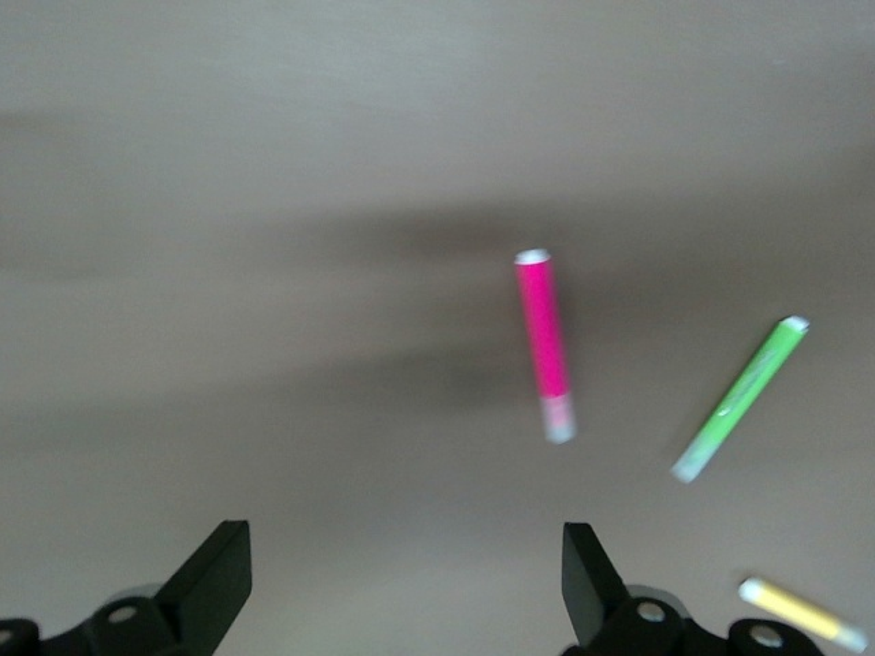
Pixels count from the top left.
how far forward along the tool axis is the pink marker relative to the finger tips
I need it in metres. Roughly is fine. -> 0.18 metres
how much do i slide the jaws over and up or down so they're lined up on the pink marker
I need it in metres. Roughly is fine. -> 0.07 metres right / 0.04 metres up
